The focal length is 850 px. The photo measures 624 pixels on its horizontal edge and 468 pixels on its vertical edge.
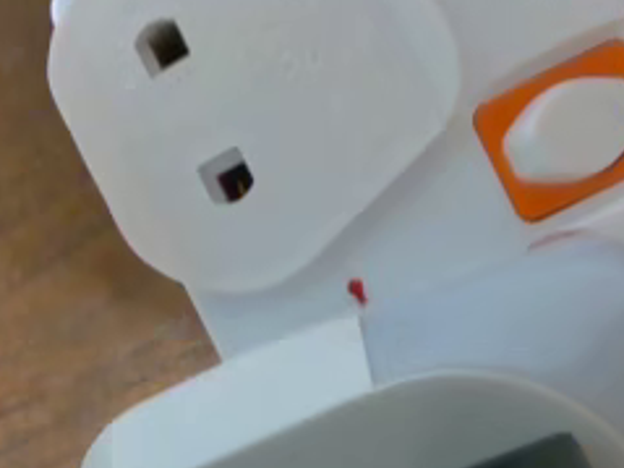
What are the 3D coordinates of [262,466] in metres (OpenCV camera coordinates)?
(-0.005, 0.022, 0.077)

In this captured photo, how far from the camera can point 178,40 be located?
11.1 cm

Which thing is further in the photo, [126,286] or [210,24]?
[126,286]

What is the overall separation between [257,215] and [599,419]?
0.166 ft

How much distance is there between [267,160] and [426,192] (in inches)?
0.78

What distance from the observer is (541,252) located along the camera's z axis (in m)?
0.083

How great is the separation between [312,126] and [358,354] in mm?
36

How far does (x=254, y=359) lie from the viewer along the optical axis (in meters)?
0.084

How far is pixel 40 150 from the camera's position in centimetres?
14.2

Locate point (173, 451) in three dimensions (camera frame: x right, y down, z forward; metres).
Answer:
(-0.014, 0.021, 0.081)

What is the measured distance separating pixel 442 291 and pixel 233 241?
0.111 feet

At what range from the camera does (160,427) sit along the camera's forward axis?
0.275ft

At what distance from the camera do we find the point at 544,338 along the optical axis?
0.075 metres

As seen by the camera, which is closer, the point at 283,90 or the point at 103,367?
the point at 283,90

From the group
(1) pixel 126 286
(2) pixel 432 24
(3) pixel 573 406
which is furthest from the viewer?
(1) pixel 126 286

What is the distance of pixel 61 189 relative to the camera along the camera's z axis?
14.2cm

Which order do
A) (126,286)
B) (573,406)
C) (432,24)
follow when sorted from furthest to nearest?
(126,286), (432,24), (573,406)

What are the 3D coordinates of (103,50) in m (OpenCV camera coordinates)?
(-0.026, -0.023, 0.108)

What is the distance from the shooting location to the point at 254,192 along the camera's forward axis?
0.107 meters

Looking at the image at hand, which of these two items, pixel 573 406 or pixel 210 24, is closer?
pixel 573 406

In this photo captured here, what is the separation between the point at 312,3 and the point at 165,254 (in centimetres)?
3.6

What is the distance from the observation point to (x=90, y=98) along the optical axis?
10.8 cm

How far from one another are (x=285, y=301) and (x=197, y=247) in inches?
0.52
